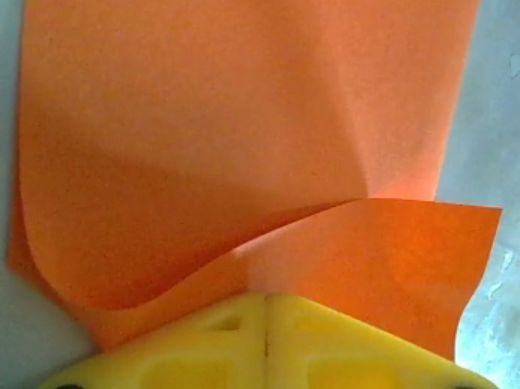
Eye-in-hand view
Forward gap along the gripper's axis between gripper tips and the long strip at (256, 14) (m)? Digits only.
0.008

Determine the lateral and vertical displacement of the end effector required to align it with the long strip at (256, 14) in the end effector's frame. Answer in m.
0.001 to the left, 0.048 up

